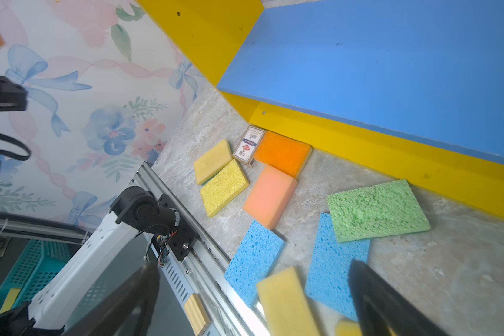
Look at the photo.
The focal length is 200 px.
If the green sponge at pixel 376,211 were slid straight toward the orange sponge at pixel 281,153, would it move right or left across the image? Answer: left
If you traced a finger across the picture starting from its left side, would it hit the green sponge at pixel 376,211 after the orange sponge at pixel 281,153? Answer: yes
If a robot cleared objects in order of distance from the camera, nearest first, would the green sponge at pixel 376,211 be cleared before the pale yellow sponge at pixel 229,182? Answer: yes
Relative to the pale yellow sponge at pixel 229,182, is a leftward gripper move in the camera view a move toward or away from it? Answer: toward
